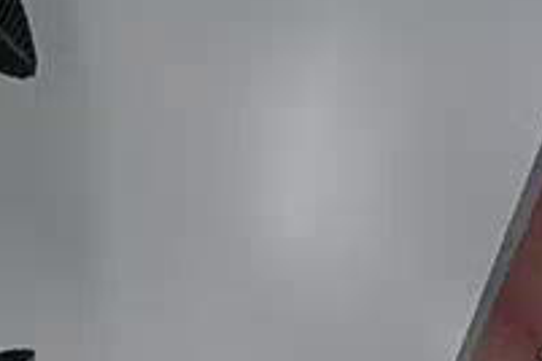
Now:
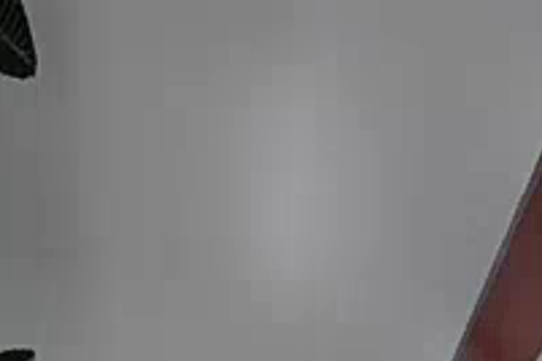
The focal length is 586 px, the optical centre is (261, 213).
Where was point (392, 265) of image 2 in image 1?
[407, 205]
